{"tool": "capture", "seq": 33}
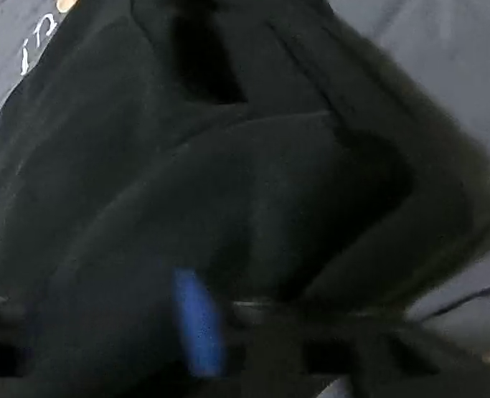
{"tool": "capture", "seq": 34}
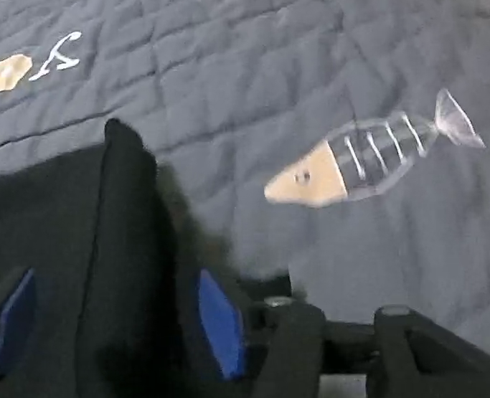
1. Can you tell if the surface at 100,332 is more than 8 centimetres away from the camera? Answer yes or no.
Yes
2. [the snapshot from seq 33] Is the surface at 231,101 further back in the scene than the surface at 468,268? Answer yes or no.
Yes
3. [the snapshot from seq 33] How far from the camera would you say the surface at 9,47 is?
About 70.2 centimetres.
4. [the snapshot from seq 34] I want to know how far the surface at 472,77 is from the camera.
Roughly 34.1 centimetres.
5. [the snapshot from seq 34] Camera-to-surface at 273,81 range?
Its depth is about 39.0 centimetres.
